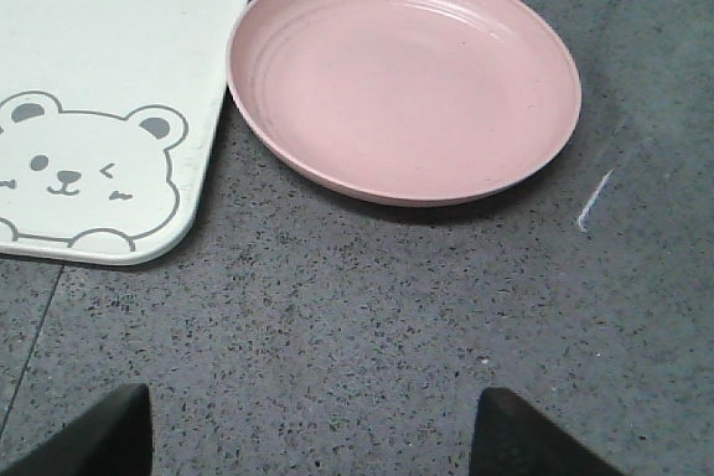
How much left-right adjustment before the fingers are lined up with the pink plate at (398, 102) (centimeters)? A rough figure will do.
right 5

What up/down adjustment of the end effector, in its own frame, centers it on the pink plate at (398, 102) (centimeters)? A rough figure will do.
up 4

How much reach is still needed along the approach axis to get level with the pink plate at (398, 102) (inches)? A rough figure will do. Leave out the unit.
11

